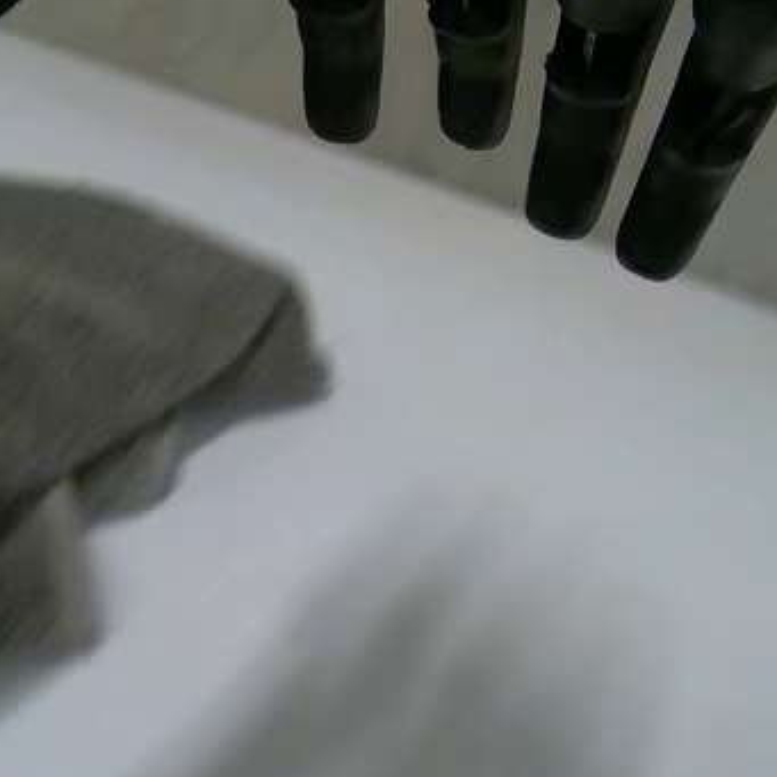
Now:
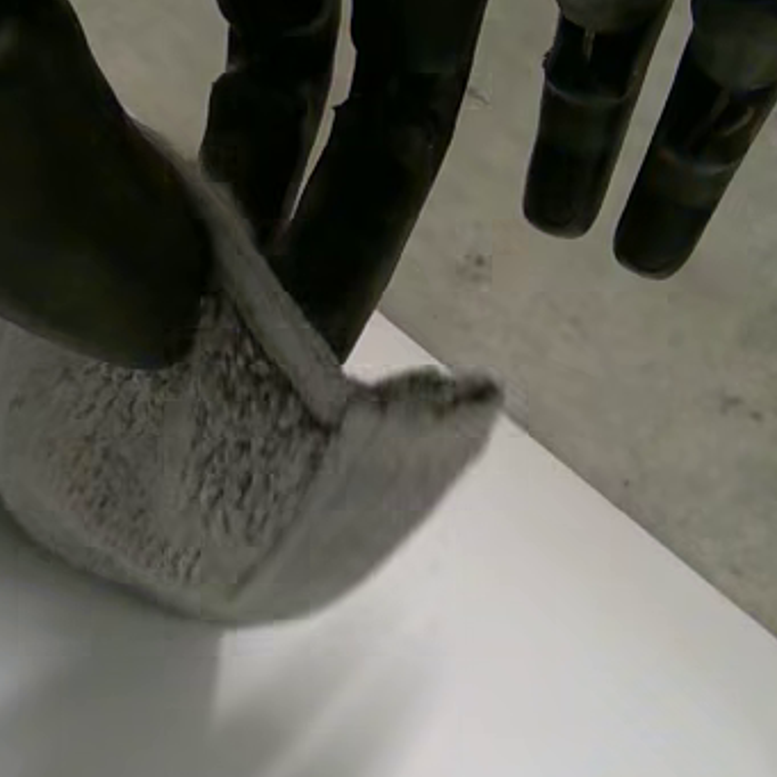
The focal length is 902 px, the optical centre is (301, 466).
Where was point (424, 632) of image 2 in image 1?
[748, 525]
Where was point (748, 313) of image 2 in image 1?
out of view
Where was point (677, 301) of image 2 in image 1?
out of view
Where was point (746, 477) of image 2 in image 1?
out of view
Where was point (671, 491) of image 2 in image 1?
out of view
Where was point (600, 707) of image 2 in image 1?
out of view
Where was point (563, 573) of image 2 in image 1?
out of view
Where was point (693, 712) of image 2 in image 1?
out of view
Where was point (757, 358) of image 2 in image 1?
out of view
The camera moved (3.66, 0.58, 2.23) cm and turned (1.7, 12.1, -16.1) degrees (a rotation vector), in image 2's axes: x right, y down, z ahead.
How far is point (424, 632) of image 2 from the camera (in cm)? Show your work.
Same point in image 1: (748, 525)
Lens distortion: small
With the camera's turn undone = (748, 525) rotated by (-1.7, -12.1, 16.1) degrees = (500, 634)
Shift in x = 500 - 424 = 76 px
Pixels from centre = 500 - 301 = 199 px
Depth = (focal length · move right - pixels from centre · move ahead) / shift = (902 · 3.66 - 199 · 2.23) / 76 = (3301.32 - 443.77) / 76 = 2857.55 / 76 = 37.6 cm
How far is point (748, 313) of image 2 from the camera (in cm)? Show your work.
Same point in image 1: out of view, so can't triangulate
Depth ≈ 59.6 cm
